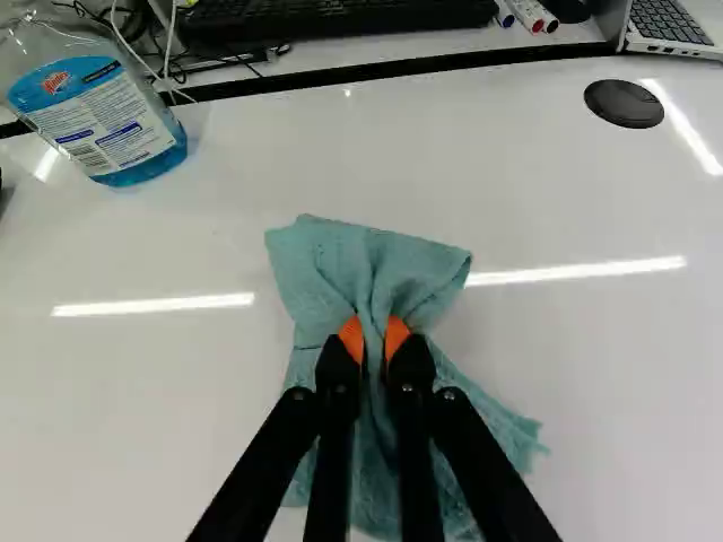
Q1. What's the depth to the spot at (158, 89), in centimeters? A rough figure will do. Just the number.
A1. 36

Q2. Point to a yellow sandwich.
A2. not in the image

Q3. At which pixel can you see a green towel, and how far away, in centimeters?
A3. (373, 264), 16 cm

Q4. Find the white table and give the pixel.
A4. (148, 395)

